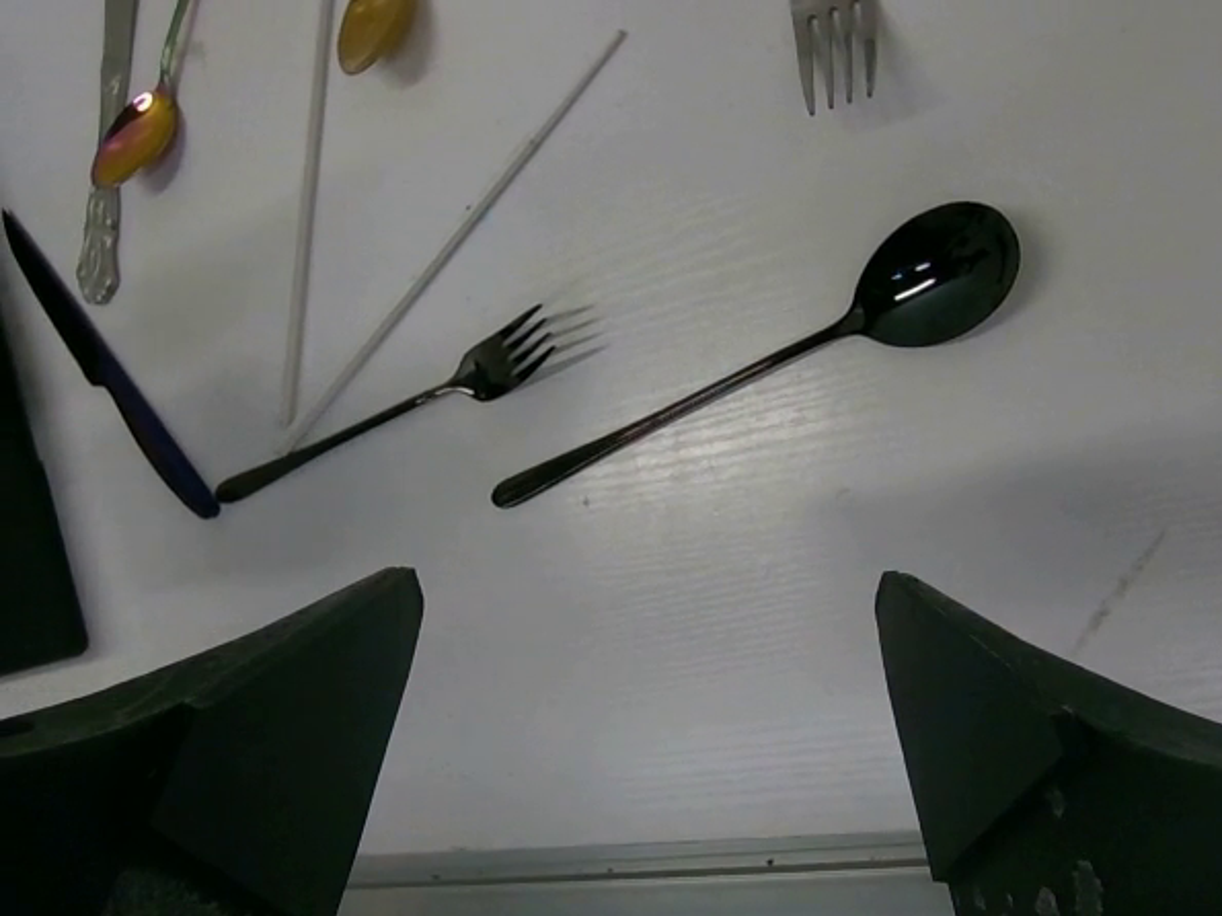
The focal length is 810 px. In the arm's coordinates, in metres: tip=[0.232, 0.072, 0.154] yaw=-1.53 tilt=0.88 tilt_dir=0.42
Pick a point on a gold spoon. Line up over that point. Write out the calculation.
Gold spoon: pixel (380, 31)
Going straight down, the gripper lands at: (827, 515)
Offset right in the image ~ -0.172 m
Offset up in the image ~ 0.182 m
Image right, in the arm's axes = (cos(yaw), sin(yaw)) = (cos(-1.53), sin(-1.53)) = (0.041, -0.999)
Image up, in the arm's axes = (-sin(yaw), cos(yaw)) = (0.999, 0.041)
Move = offset right * image right + offset up * image up = -0.172 * (0.041, -0.999) + 0.182 * (0.999, 0.041) = (0.175, 0.179) m
Goal = tip + move = (0.232, 0.072) + (0.175, 0.179) = (0.407, 0.251) m
Length of the move = sqrt(0.175**2 + 0.179**2) = 0.250 m
Lined up to begin with (within 0.02 m)? 0.250 >= 0.02, so no
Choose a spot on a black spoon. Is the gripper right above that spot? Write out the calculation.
Black spoon: pixel (941, 272)
Going straight down, the gripper lands at: (827, 515)
Offset right in the image ~ 0.038 m
Offset up in the image ~ 0.076 m
Image right, in the arm's axes = (cos(yaw), sin(yaw)) = (cos(-1.53), sin(-1.53)) = (0.041, -0.999)
Image up, in the arm's axes = (-sin(yaw), cos(yaw)) = (0.999, 0.041)
Move = offset right * image right + offset up * image up = 0.038 * (0.041, -0.999) + 0.076 * (0.999, 0.041) = (0.077, -0.035) m
Goal = tip + move = (0.232, 0.072) + (0.077, -0.035) = (0.309, 0.037) m
Length of the move = sqrt(0.077**2 + (-0.035)**2) = 0.085 m
Lined up (within 0.02 m)? 0.085 >= 0.02, so no
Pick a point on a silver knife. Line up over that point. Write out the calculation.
Silver knife: pixel (97, 265)
Going straight down, the gripper lands at: (827, 515)
Offset right in the image ~ -0.370 m
Offset up in the image ~ 0.110 m
Image right, in the arm's axes = (cos(yaw), sin(yaw)) = (cos(-1.53), sin(-1.53)) = (0.041, -0.999)
Image up, in the arm's axes = (-sin(yaw), cos(yaw)) = (0.999, 0.041)
Move = offset right * image right + offset up * image up = -0.370 * (0.041, -0.999) + 0.110 * (0.999, 0.041) = (0.095, 0.374) m
Goal = tip + move = (0.232, 0.072) + (0.095, 0.374) = (0.327, 0.446) m
Length of the move = sqrt(0.095**2 + 0.374**2) = 0.386 m
Lined up to begin with (within 0.02 m)? 0.386 >= 0.02, so no
